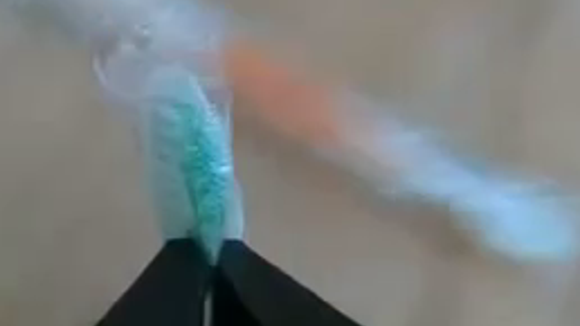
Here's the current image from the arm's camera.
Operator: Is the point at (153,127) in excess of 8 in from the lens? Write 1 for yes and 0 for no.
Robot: 0
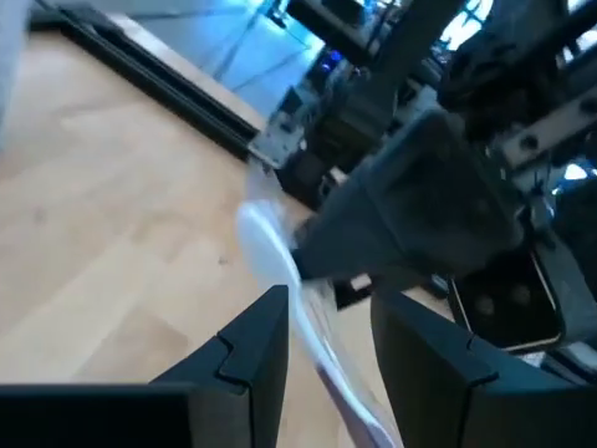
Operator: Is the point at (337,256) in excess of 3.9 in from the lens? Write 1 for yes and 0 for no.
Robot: 1
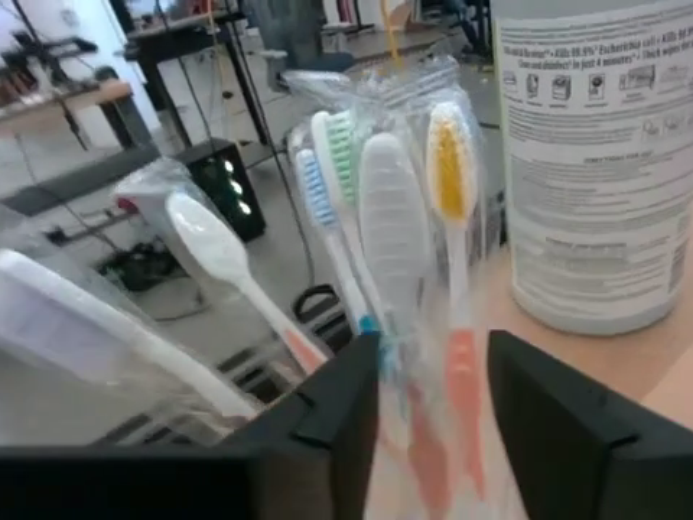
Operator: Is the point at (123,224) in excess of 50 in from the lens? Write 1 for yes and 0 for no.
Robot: 1
